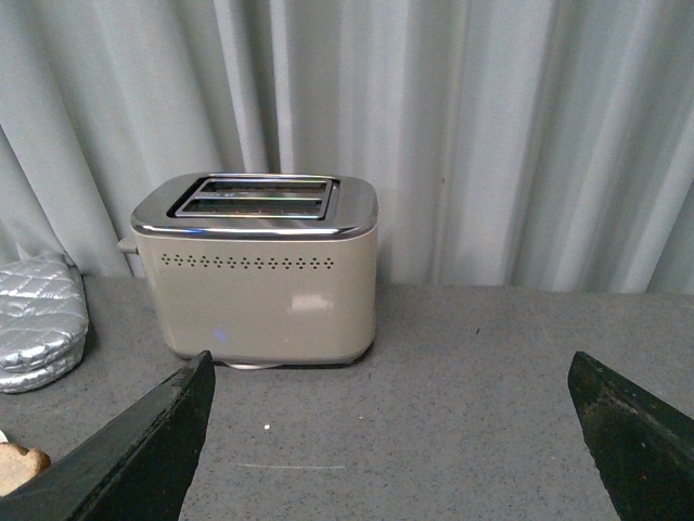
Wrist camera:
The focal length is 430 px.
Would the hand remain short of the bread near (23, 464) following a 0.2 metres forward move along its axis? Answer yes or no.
no

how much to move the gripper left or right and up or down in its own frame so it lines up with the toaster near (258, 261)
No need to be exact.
4 inches left and 5 inches down

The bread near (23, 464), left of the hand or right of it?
left

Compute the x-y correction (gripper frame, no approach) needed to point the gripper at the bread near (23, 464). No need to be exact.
11 inches left and 10 inches down

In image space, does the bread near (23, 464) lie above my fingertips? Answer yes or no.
no

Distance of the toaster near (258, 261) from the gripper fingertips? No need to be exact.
about 13 inches

